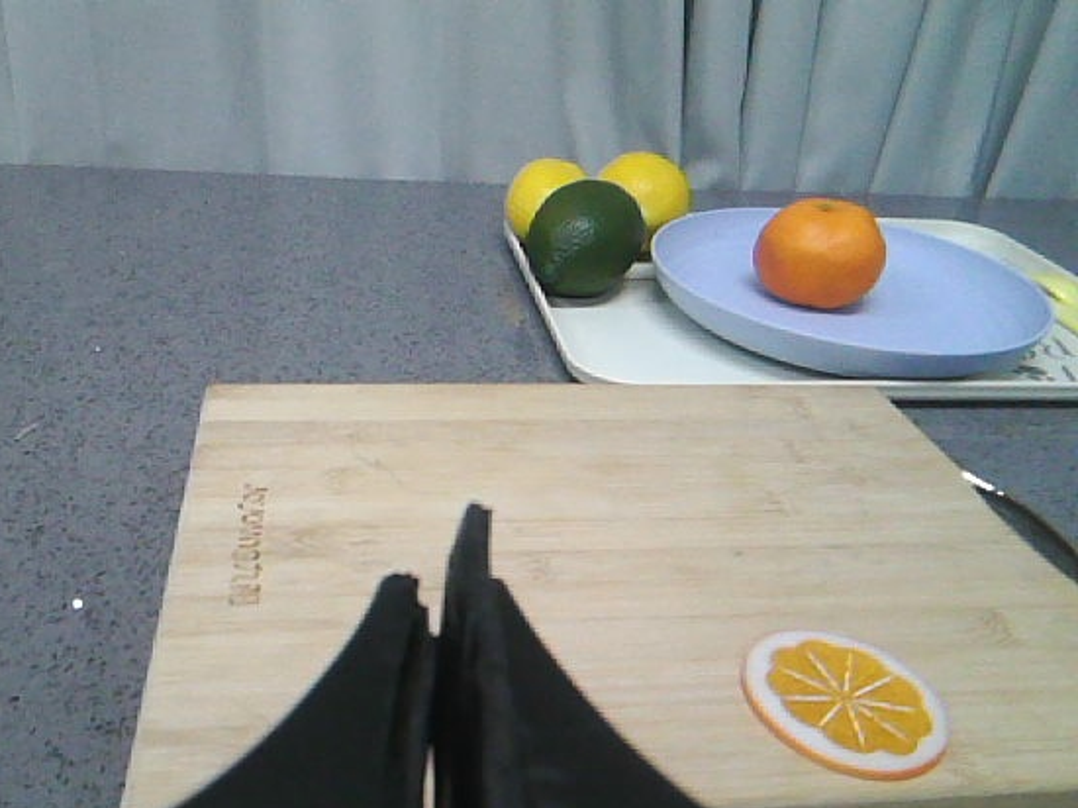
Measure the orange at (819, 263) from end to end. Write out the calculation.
True span: about 6.5 cm
Opposite edges: (819, 199), (819, 308)
Apparent span = 308 - 199 = 109 px
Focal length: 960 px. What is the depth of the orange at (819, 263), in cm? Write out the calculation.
Depth = focal length * true span / apparent span = 960 * 6.5 / 109 = 57.2 cm
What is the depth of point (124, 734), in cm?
28.8
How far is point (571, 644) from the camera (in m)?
0.31
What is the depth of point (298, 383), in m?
0.48
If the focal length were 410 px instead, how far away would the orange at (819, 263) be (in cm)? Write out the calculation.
Depth = focal length * true span / apparent span = 410 * 6.5 / 109 = 24.4 cm
